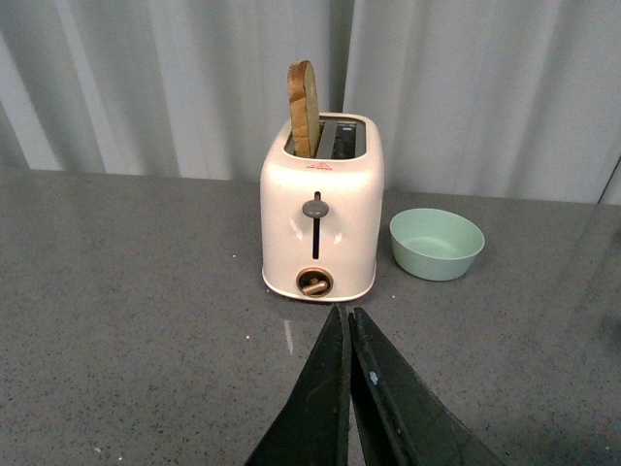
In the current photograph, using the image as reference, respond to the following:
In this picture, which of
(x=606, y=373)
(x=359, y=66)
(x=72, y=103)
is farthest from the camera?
(x=72, y=103)

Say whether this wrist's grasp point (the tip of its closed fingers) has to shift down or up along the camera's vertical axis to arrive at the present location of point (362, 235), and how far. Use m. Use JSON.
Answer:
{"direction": "up", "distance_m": 0.025}

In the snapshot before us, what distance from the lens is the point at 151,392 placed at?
346 mm

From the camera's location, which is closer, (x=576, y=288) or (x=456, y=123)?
(x=576, y=288)

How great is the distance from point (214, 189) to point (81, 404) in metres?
0.44

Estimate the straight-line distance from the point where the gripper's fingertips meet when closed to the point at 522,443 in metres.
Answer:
0.30

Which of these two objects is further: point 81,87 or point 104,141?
point 104,141

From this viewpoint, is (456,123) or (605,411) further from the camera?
(456,123)

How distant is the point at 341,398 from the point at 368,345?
17 mm

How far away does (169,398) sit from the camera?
1.119 ft

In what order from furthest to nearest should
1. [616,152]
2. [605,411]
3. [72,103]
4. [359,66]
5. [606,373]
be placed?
[72,103]
[616,152]
[359,66]
[606,373]
[605,411]

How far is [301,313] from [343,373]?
1.207 feet

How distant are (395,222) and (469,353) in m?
0.20

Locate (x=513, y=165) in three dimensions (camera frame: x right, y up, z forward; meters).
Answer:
(0.352, 0.126, 0.666)

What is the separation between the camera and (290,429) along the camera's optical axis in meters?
0.06

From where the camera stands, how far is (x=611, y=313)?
1.452ft

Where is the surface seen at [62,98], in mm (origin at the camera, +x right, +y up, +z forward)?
(-446, 252, 690)

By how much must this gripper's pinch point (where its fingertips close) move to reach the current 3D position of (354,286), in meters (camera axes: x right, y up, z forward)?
(0.039, -0.031, 0.318)

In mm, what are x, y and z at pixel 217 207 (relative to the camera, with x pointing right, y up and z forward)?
(-154, 52, 648)

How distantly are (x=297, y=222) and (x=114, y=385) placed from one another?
22.6cm

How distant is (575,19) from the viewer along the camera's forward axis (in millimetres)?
534

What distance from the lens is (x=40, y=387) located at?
34.9cm

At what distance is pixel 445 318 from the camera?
43.3 cm

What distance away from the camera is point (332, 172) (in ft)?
1.19

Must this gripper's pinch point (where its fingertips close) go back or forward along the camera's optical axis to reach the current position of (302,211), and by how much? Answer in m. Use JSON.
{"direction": "forward", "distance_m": 0.268}

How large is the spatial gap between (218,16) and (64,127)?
375 millimetres

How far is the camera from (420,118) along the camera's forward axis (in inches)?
25.24
